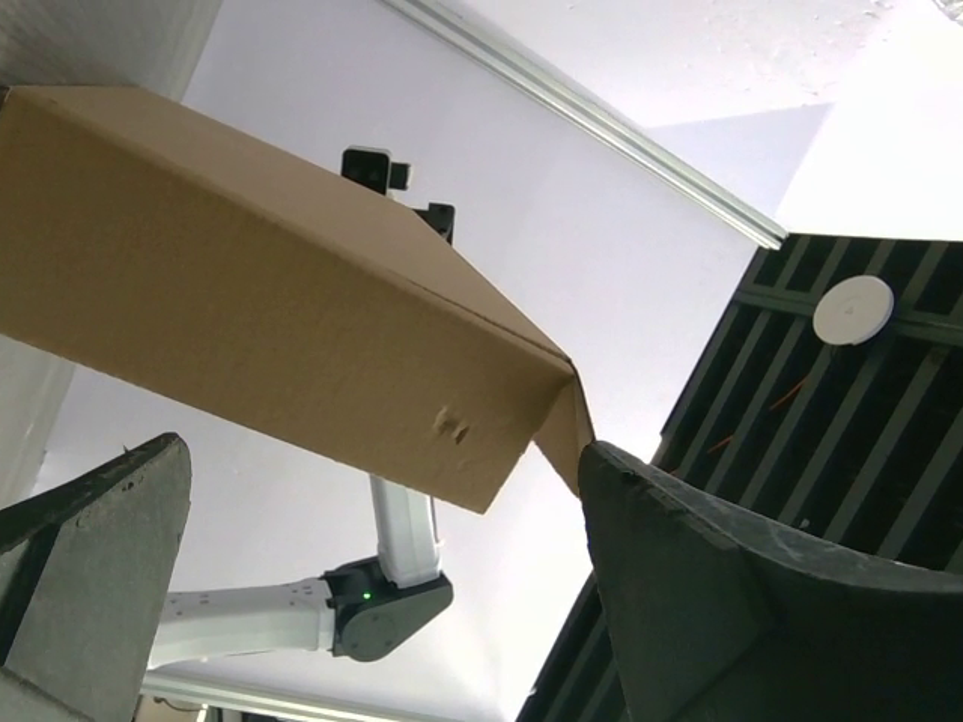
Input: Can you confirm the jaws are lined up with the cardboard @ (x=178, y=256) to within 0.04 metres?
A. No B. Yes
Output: A.
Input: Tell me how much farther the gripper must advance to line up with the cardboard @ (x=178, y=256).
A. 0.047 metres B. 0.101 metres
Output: A.
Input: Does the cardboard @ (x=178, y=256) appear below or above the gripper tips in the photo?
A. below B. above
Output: B.
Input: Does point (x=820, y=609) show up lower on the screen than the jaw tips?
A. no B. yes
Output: B.
